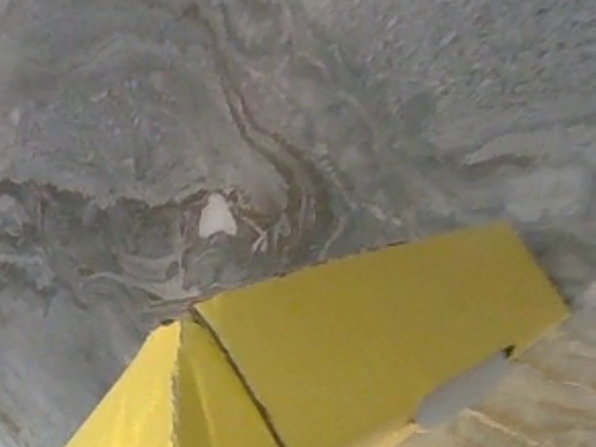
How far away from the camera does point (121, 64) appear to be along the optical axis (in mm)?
371

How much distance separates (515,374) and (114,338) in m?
0.192

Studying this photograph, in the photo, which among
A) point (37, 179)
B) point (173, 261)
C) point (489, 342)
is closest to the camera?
point (489, 342)

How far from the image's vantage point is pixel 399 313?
0.524ft

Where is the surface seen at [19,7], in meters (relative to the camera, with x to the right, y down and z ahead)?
(-0.159, -0.124, 0.440)

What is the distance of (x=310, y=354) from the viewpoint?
13.2 centimetres

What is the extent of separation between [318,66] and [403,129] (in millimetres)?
45

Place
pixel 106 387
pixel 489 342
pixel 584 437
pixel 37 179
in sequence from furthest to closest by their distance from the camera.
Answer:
pixel 37 179 > pixel 106 387 > pixel 584 437 > pixel 489 342

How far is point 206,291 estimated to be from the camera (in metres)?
0.320

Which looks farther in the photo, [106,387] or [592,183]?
[106,387]

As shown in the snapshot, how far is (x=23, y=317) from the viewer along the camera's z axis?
41.4 centimetres

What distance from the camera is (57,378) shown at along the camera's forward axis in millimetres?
387

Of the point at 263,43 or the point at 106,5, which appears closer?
the point at 263,43

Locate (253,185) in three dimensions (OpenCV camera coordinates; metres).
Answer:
(-0.018, -0.014, 0.308)

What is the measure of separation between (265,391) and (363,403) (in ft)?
0.068

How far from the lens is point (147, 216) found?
1.145ft

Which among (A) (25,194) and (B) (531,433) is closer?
(B) (531,433)

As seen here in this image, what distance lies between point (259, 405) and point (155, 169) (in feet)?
0.800

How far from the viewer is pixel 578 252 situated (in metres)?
0.226

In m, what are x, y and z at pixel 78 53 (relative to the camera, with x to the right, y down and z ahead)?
(-0.112, -0.087, 0.396)

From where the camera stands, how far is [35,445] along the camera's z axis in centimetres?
39.7

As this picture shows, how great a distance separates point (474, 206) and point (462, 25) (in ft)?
0.185

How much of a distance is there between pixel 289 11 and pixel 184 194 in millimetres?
87
